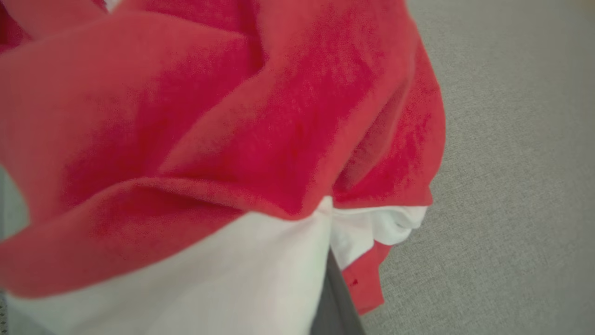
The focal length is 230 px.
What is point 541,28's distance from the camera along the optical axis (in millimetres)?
205

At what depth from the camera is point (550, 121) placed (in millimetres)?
161

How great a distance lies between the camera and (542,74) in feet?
0.592
